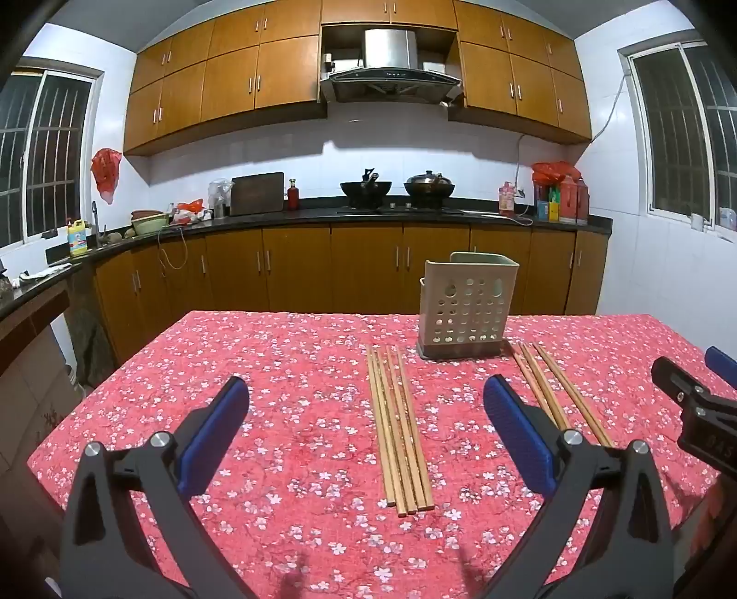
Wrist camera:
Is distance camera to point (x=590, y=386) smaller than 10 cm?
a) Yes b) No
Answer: b) No
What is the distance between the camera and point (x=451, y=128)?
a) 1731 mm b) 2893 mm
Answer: a) 1731 mm
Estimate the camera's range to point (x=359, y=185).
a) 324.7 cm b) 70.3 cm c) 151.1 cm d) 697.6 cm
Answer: c) 151.1 cm
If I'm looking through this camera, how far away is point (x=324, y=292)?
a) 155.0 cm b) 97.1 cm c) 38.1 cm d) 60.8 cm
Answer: a) 155.0 cm
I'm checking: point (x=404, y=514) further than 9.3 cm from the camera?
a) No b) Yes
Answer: b) Yes
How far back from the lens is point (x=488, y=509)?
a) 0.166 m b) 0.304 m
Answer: a) 0.166 m
